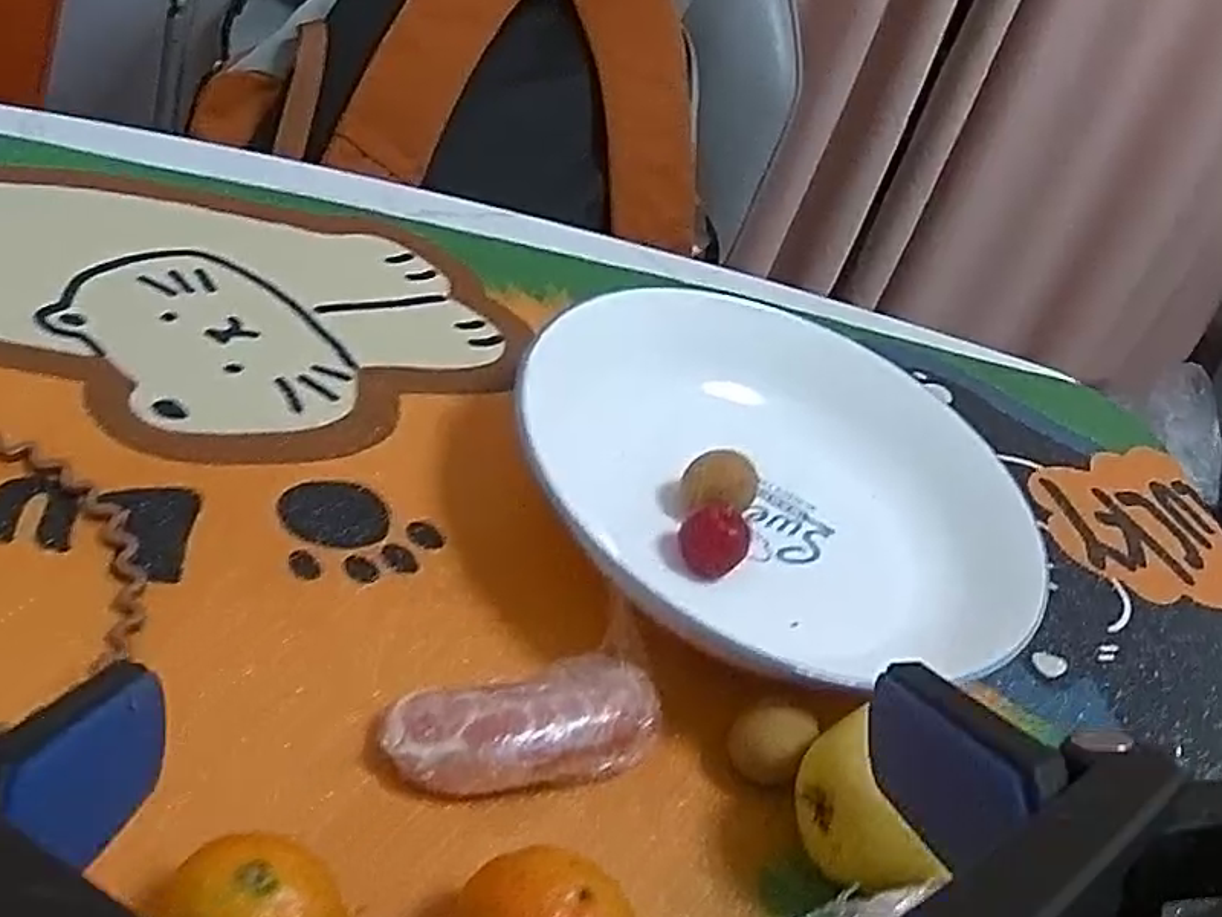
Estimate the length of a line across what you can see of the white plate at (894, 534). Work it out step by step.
Real size ~ 20.1 cm
Edges: (528, 353), (1030, 635)
Size in the image = sqrt((1030 - 528)**2 + (635 - 353)**2) = 576 px
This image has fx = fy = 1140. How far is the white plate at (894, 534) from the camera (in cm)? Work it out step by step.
Depth = focal length * real size / size in the image = 1140 * 20.1 / 576 = 39.8 cm
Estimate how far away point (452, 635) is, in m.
0.338
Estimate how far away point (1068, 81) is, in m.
1.586
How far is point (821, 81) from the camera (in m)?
1.607
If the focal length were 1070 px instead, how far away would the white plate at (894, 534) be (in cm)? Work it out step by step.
Depth = focal length * real size / size in the image = 1070 * 20.1 / 576 = 37.3 cm
